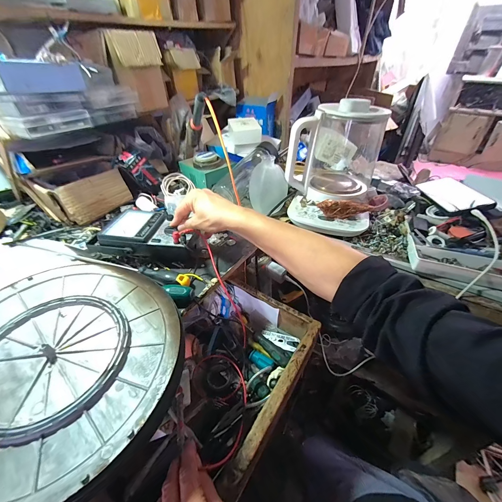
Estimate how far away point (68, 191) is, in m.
0.543
